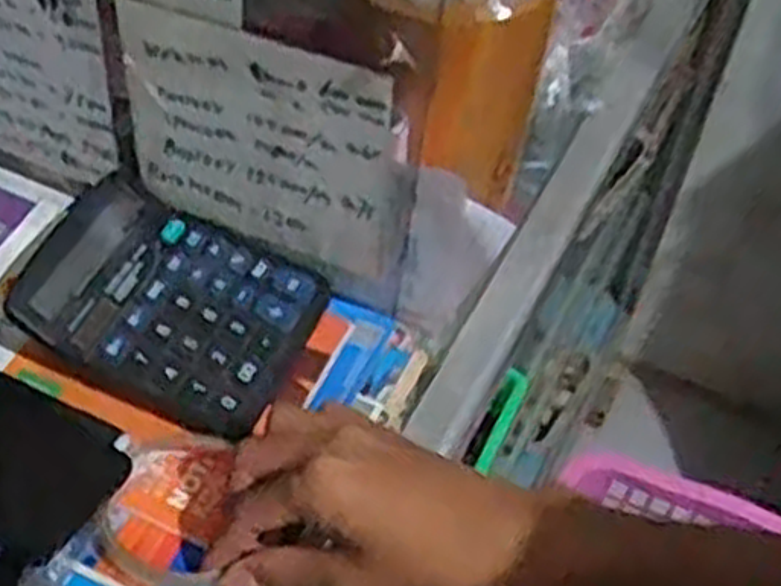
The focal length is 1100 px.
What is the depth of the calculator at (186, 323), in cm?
60.0
